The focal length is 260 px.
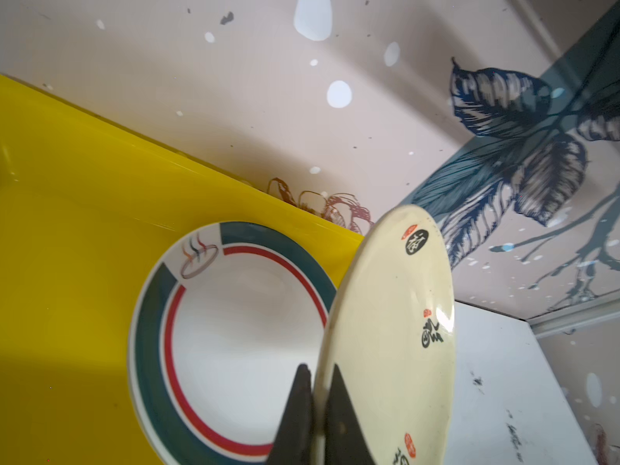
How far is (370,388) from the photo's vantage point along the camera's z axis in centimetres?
12.9

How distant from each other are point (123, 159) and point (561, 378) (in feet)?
3.21

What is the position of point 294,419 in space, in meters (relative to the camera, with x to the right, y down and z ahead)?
(-0.004, 0.045, 0.069)

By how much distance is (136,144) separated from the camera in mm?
217

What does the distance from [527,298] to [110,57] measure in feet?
2.71

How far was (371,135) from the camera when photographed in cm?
26.6

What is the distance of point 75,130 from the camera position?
0.20m

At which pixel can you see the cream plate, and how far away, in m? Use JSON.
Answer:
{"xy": [388, 322], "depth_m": 0.142}

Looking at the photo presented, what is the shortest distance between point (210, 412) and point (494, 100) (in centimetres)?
34.4

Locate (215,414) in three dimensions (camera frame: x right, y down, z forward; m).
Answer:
(-0.064, 0.116, 0.183)

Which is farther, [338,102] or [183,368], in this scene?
[338,102]

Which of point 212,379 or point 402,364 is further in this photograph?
point 212,379

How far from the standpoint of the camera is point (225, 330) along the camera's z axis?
8.77 inches

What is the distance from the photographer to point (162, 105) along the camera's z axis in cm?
23.1

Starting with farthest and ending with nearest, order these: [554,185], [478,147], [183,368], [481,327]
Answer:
1. [481,327]
2. [554,185]
3. [478,147]
4. [183,368]

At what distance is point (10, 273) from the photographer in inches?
8.18

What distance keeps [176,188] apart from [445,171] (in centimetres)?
29.6

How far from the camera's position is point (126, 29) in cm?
18.8

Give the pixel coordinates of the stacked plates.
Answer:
(235, 322)
